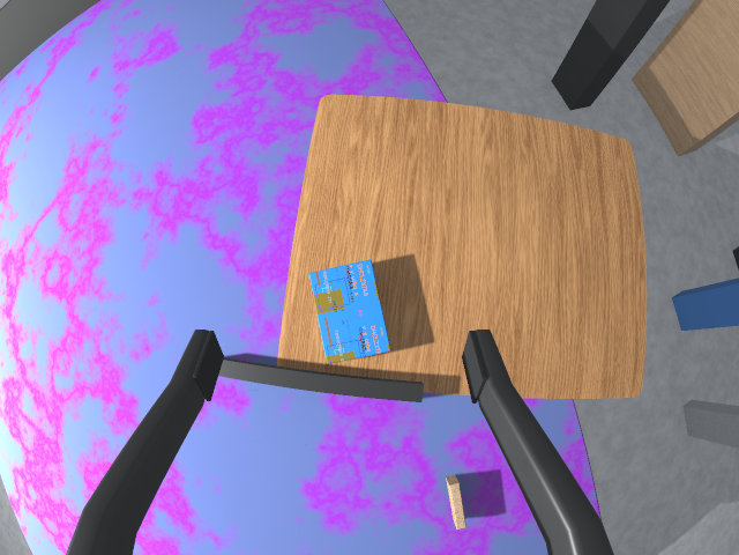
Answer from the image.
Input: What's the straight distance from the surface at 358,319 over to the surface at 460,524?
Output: 225mm.
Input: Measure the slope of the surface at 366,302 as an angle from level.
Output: 0°.
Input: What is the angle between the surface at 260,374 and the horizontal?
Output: 0°.
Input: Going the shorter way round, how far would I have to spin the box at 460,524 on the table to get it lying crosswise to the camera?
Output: 79°.
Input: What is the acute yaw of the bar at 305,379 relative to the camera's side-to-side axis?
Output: 6°.
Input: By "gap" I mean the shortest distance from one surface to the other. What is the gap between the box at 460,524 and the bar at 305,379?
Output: 87mm.
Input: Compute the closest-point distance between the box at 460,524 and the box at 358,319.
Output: 142mm.
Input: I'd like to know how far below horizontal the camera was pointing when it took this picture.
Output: 80°.
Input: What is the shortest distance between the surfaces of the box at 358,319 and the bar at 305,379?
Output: 10mm.
